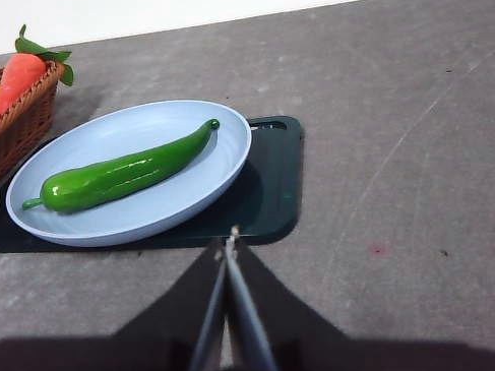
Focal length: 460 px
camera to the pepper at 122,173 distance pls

around 35.1 centimetres

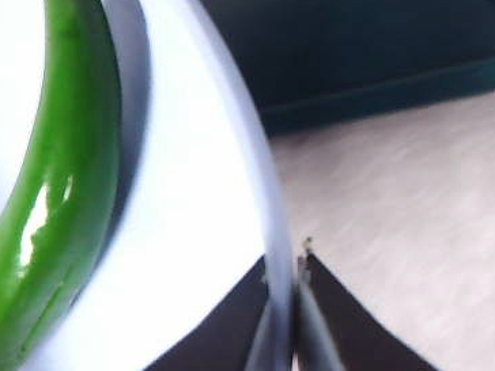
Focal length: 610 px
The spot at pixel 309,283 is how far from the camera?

around 11.3 centimetres

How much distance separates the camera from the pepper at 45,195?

around 15.3 centimetres

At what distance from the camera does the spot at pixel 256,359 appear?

around 9.4 centimetres

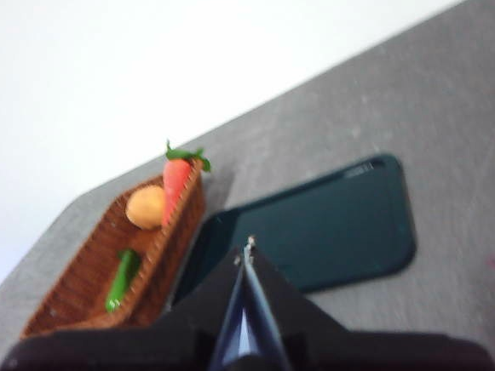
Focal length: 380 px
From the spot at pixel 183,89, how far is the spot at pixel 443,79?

around 50.7 centimetres

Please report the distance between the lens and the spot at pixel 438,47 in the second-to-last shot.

around 19.9 centimetres

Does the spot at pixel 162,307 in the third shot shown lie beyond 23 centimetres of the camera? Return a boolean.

true

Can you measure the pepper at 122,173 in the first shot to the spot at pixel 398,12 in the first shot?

around 44.7 centimetres

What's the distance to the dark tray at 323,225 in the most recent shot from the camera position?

around 39.5 centimetres

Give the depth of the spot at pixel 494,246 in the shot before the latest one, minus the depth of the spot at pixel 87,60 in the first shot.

-48.0 centimetres

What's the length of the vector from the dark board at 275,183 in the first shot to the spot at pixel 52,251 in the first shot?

around 17.4 centimetres

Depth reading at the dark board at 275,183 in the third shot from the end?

around 35.2 centimetres

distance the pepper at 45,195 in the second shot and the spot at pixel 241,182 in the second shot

around 5.1 centimetres

